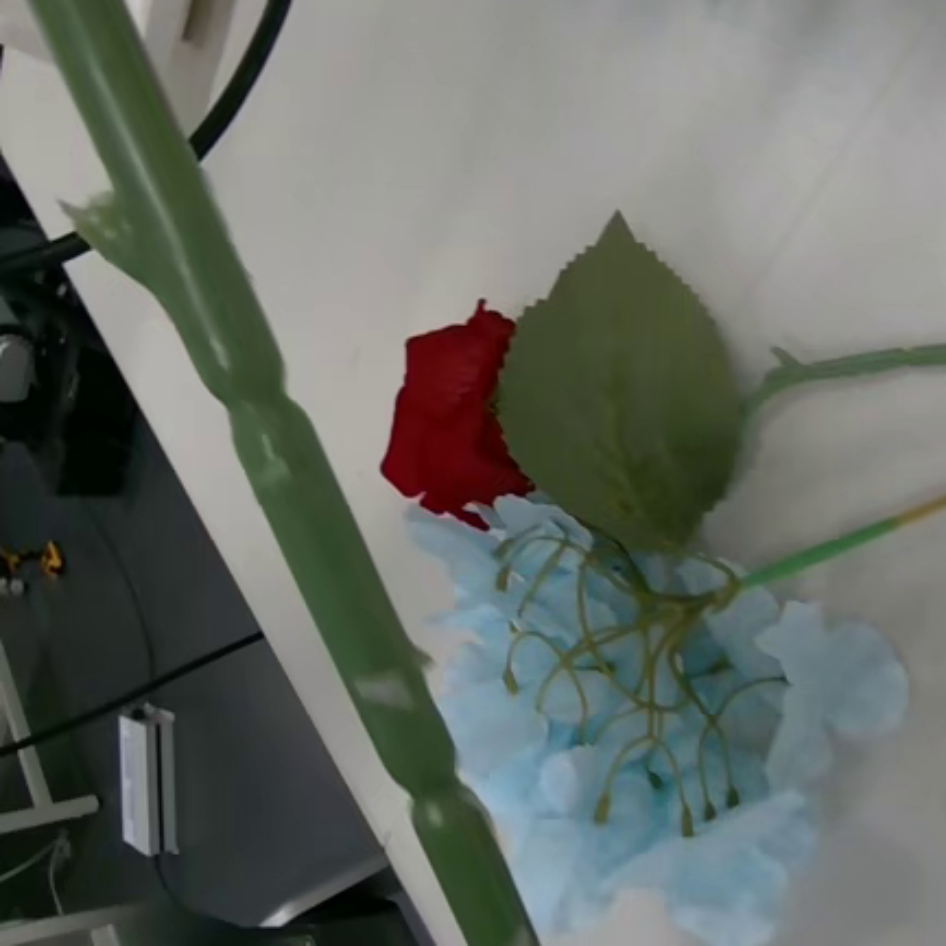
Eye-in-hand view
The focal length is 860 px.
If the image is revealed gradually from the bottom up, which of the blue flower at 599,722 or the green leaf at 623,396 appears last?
the green leaf
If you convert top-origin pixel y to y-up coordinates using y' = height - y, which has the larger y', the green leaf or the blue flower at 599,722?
the green leaf
